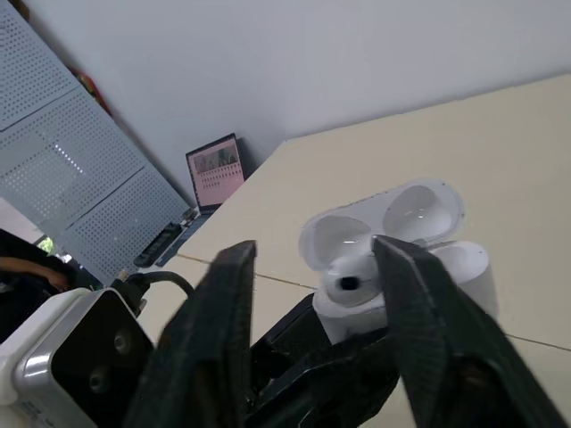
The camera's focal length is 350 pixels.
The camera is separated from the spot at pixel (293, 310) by 14 centimetres.
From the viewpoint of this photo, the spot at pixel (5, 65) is 109 centimetres away.
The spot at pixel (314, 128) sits 80 centimetres from the camera.
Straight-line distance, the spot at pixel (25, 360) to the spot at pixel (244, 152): 93 centimetres.
